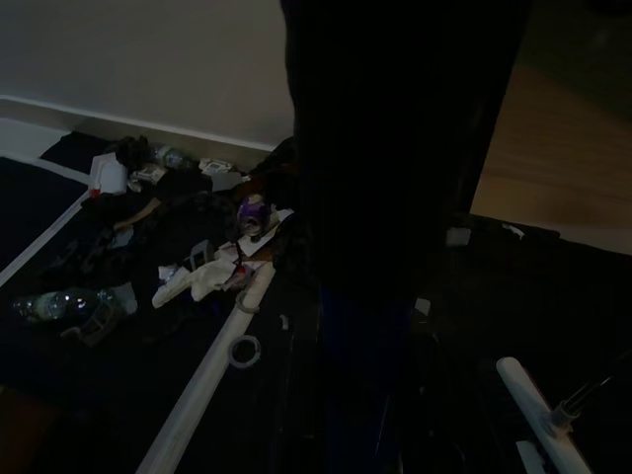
<question>How far is the surface at (312,411) from me, looking through this camera in centimetres?</question>
<answer>6.6 cm.</answer>
<question>From where this photo was taken, how far away is the surface at (258,320) in centimetres?</question>
<answer>81.0 cm.</answer>
<question>Estimate how far from the lens the surface at (255,176) is. Answer in centimetres.</question>
<answer>97.1 cm.</answer>
<question>Tell me how far into the scene the surface at (18,372) sits, measured from the camera. Answer in centimetres.</question>
<answer>79.0 cm.</answer>
